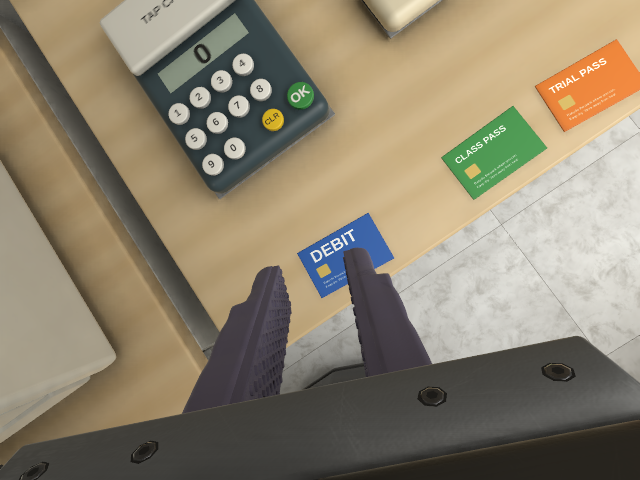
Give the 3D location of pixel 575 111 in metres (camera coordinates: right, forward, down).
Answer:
(0.248, 0.374, -0.125)

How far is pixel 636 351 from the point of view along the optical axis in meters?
1.063

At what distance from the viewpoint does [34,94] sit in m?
0.469

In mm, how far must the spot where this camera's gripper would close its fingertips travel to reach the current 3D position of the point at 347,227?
219

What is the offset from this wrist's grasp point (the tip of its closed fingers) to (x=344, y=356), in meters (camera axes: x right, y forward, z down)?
(0.076, 0.984, 0.334)

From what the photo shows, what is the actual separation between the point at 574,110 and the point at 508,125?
0.203 feet

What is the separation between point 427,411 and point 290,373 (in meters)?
1.197

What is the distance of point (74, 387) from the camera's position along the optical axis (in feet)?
1.292

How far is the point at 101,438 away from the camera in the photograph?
0.240 ft

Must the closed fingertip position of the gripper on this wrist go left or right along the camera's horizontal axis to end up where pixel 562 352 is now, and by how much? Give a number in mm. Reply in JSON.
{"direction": "right", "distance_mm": 44}

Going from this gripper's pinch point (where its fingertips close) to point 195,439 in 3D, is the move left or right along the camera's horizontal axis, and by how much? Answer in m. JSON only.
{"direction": "left", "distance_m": 0.020}

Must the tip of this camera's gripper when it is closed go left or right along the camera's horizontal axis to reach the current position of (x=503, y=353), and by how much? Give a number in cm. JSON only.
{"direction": "right", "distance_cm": 3.5}

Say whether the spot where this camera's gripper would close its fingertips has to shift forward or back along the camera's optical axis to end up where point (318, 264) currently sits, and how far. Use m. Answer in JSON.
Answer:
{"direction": "forward", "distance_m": 0.218}

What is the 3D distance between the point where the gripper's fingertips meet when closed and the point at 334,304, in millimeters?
222

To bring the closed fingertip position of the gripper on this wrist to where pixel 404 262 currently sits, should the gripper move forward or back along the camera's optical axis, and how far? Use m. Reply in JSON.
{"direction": "forward", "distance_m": 0.208}

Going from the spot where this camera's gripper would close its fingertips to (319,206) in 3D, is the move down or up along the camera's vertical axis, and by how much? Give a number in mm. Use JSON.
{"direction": "up", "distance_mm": 55}

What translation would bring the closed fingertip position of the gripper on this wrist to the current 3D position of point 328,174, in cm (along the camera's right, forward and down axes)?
(1.1, 22.2, -8.8)

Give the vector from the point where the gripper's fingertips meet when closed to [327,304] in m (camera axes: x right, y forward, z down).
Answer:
(0.009, 0.217, 0.048)

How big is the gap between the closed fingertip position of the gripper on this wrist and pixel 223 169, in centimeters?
23.8

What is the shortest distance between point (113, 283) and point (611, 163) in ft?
4.167
